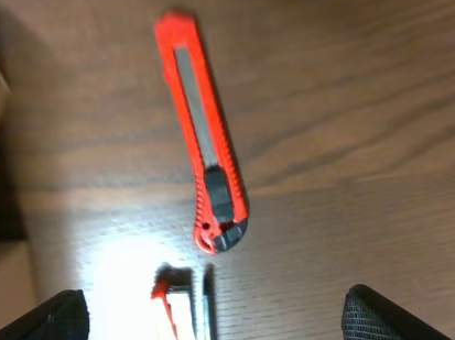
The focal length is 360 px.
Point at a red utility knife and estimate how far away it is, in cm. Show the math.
Position in the image: (220, 201)
Endpoints: (181, 13), (225, 250)
Span in pixels = √((225 − 181)² + (250 − 13)²) = 241 px
Real span ≈ 14.8 cm
Depth = focal length × real span / span in pixels = 360 × 14.8 / 241 = 22.1 cm
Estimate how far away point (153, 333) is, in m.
0.26
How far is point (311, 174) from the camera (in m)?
0.23
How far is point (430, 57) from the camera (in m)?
0.22
